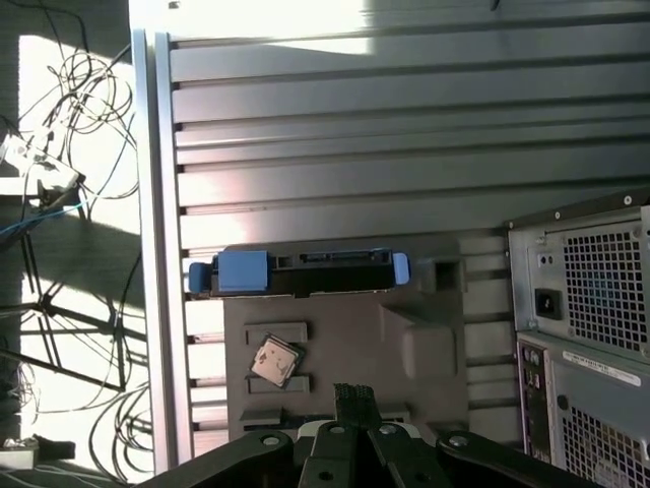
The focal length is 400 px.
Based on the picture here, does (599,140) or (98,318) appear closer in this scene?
(599,140)

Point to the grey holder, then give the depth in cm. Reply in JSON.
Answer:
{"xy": [345, 337], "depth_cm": 36.5}

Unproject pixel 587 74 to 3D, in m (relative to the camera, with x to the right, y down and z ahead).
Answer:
(0.255, -0.169, 0.385)

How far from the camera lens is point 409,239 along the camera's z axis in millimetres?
375

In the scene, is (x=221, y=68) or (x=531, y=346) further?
(x=221, y=68)

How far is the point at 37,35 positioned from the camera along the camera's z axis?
3.975ft

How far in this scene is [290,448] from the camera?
0.106 m

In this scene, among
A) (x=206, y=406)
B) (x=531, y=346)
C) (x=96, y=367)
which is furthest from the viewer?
(x=96, y=367)

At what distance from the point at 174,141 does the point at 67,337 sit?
108.3cm

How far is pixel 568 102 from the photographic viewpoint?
1.265 feet

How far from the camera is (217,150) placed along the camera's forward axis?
377 millimetres

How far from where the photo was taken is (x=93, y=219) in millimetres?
1200

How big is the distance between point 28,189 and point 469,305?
1.278 meters

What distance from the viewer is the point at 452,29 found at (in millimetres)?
385

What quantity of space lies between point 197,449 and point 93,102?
3.967 ft

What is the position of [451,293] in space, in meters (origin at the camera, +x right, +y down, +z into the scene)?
(0.117, 0.040, 0.370)

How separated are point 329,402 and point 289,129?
0.832 ft

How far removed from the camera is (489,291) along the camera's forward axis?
0.375 meters
